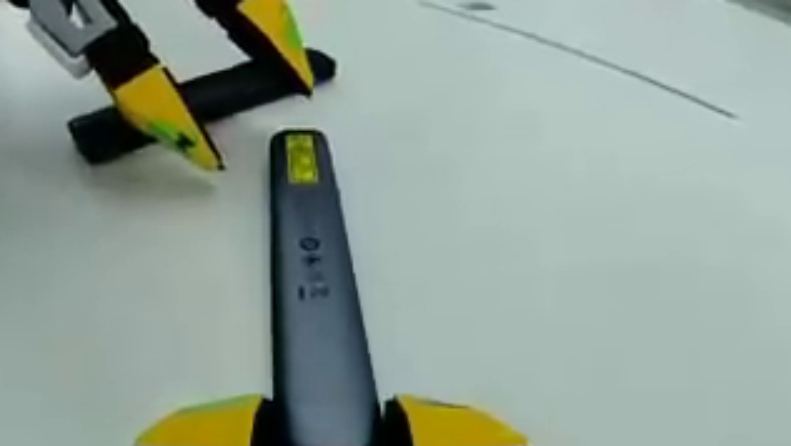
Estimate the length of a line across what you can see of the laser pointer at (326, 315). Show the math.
Real span ~ 2.4 cm
Edge pixels: (270, 316), (360, 315)
Apparent span = sqrt((360 - 270)**2 + (316 - 315)**2) = 90 px
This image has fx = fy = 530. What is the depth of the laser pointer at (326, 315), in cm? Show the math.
Distance from the camera = focal length * real span / apparent span = 530 * 2.4 / 90 = 14.1 cm
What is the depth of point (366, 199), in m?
0.205
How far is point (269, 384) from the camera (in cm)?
13.3
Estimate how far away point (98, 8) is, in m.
0.188
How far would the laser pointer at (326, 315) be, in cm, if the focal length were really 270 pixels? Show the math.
Distance from the camera = focal length * real span / apparent span = 270 * 2.4 / 90 = 7.2 cm
